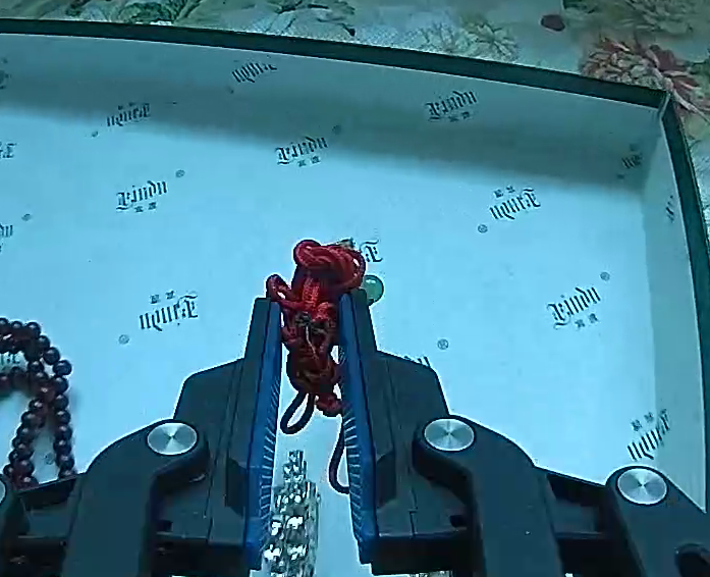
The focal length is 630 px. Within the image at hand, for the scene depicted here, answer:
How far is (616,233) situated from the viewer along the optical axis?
20.4cm

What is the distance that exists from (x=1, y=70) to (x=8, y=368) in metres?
0.14

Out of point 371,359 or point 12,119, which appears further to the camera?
point 12,119

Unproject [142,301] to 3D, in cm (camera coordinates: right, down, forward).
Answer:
(-6.7, 0.6, 19.0)

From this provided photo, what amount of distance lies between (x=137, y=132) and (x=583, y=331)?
0.580ft

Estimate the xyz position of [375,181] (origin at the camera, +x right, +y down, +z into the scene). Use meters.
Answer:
(0.007, -0.037, 0.215)

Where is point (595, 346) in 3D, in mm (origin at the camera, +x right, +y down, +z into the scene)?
(74, 20, 184)

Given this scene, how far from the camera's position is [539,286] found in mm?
194

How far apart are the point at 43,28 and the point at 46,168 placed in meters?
0.06

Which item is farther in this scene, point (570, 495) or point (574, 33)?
point (574, 33)

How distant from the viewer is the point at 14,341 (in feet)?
0.55

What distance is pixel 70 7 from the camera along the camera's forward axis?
286 millimetres

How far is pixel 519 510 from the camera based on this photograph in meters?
0.07

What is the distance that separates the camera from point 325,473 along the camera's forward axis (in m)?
0.16

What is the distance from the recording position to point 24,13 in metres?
0.30

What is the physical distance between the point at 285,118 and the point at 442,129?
0.192ft

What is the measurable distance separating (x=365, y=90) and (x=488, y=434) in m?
0.16

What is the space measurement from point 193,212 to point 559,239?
125mm

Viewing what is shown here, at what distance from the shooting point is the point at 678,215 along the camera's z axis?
0.583 ft

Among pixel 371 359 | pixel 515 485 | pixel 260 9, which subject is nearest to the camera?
pixel 515 485

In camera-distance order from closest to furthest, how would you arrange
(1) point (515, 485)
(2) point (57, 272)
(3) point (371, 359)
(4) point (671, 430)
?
1. (1) point (515, 485)
2. (3) point (371, 359)
3. (4) point (671, 430)
4. (2) point (57, 272)

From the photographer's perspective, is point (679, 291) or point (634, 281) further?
point (634, 281)

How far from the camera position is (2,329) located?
163 mm
